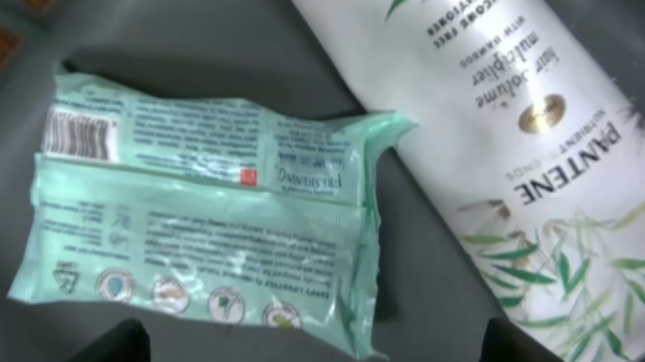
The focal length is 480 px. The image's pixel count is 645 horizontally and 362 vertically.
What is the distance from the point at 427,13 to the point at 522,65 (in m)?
0.026

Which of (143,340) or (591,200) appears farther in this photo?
(591,200)

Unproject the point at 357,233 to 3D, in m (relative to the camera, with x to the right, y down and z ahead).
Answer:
(0.010, 0.015, 0.140)

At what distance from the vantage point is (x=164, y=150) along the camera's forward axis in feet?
0.489

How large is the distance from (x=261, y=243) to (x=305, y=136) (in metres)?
0.035

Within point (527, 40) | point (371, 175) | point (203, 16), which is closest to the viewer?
point (527, 40)

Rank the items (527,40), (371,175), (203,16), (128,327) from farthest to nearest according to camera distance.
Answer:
(203,16), (371,175), (527,40), (128,327)

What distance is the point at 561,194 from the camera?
0.125 meters

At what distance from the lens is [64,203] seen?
15.4 centimetres

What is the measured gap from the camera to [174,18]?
166mm

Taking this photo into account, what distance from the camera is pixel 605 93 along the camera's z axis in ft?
0.417

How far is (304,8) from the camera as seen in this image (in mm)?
140

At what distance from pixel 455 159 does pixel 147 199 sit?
9.4 centimetres

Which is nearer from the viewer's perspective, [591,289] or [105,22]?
[591,289]

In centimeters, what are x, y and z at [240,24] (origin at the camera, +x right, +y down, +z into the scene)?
(-2.8, -5.4, 16.4)

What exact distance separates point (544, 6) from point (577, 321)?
0.087 m

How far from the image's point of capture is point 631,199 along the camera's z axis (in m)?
0.127

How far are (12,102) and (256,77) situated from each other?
9.0cm

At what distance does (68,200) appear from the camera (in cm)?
15.4

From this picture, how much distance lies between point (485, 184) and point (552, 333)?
4.8 centimetres

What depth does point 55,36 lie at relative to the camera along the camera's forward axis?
16.4 cm

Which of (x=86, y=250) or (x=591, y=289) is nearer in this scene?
(x=591, y=289)

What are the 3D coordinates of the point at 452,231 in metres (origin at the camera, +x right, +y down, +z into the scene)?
(0.040, 0.016, 0.150)
